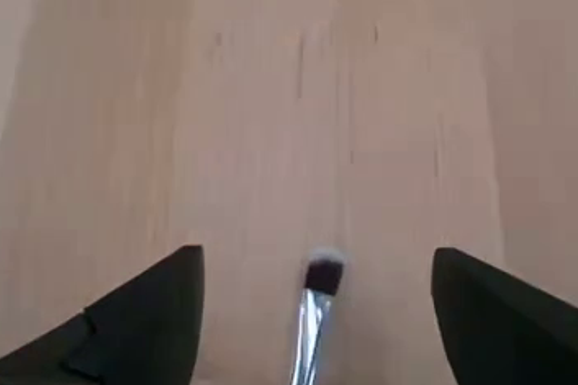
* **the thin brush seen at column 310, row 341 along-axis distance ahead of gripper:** 0.6 inches
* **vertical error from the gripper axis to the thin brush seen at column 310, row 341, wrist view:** down 1.2 inches
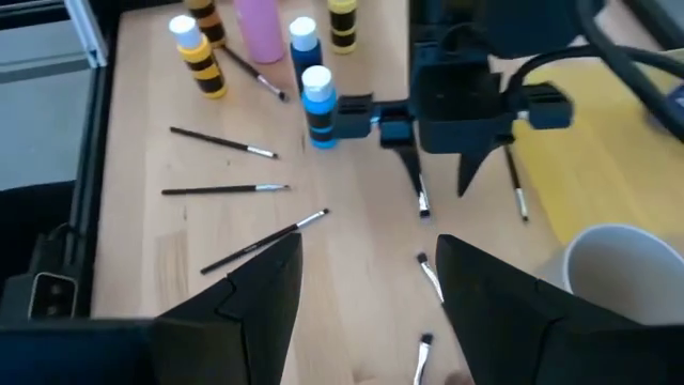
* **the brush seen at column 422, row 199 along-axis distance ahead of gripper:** 9.1 inches
